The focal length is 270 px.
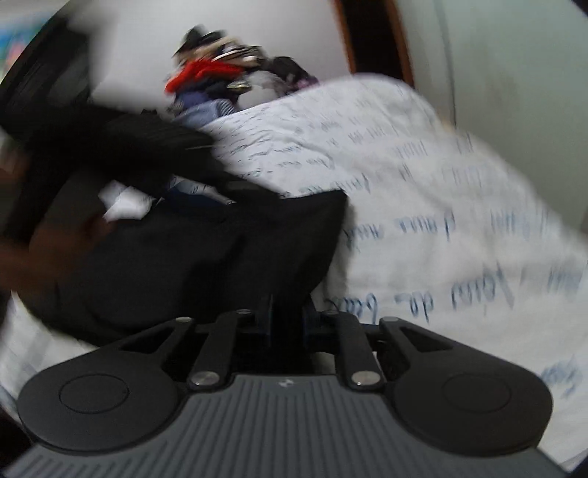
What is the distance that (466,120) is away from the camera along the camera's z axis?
75.1cm

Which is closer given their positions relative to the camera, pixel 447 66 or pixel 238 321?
pixel 238 321

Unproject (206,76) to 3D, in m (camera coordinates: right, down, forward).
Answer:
(-0.736, -1.385, 1.893)

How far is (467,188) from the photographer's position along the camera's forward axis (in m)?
0.176

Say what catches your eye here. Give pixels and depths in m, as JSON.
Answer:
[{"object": "bedspread", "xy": [440, 220], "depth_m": 0.164}, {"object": "black pants", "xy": [240, 249], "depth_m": 0.190}]

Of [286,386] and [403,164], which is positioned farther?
[403,164]

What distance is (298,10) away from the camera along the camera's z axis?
1.902m

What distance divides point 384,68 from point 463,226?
11.209ft

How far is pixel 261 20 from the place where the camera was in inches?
78.41

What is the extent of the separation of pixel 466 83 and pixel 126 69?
11.224 feet

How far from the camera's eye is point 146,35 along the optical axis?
2052 mm

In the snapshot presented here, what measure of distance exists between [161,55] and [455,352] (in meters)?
3.376

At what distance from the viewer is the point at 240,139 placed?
1.563 feet

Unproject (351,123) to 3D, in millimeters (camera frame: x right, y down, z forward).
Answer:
(78, -161, 341)

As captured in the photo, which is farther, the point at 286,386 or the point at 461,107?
the point at 461,107

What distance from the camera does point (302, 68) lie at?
7.592 ft

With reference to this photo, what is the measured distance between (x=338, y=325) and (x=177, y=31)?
127.89 inches

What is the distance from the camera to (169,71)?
236.9 centimetres
